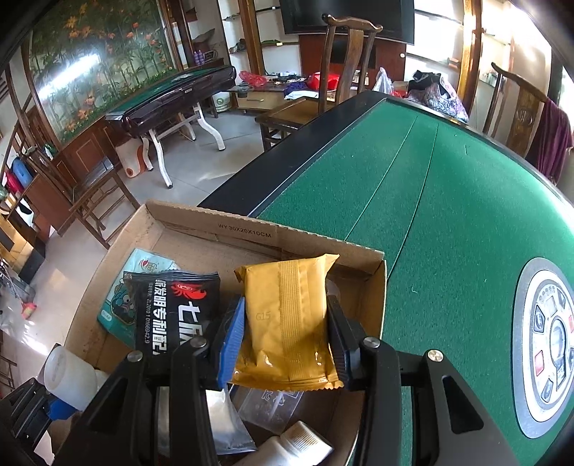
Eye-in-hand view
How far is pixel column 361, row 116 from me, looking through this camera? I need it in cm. 33.1
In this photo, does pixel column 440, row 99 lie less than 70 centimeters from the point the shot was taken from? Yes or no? no
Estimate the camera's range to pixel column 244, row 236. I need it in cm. 16.3
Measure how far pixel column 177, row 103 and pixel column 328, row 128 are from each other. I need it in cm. 127.2
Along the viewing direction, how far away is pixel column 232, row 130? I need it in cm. 200.2
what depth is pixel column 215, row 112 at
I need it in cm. 227.8
